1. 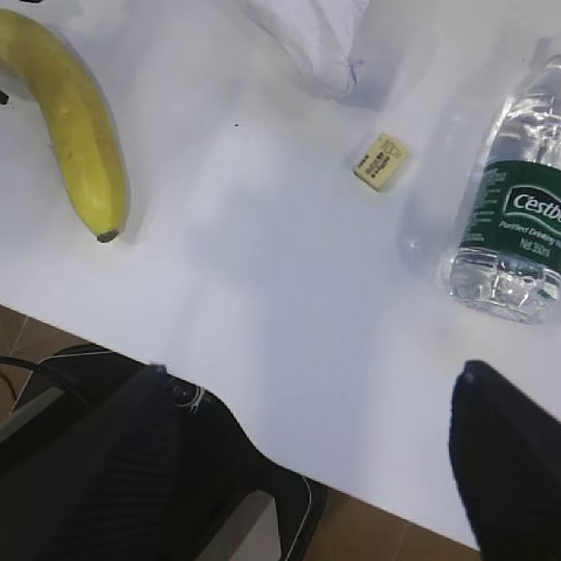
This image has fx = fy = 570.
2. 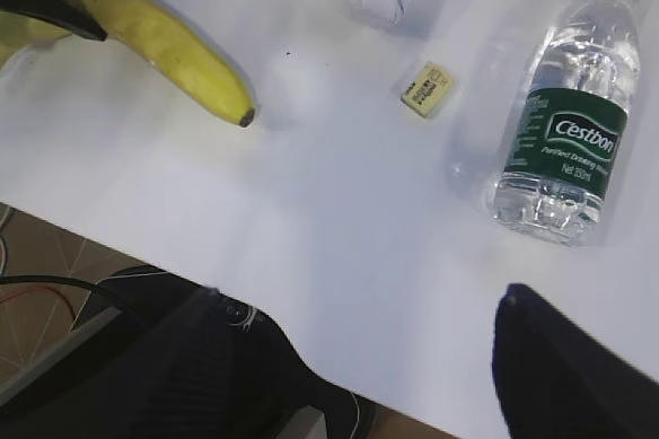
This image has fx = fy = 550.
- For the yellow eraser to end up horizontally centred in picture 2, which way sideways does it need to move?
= left
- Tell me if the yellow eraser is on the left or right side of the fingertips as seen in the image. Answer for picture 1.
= right
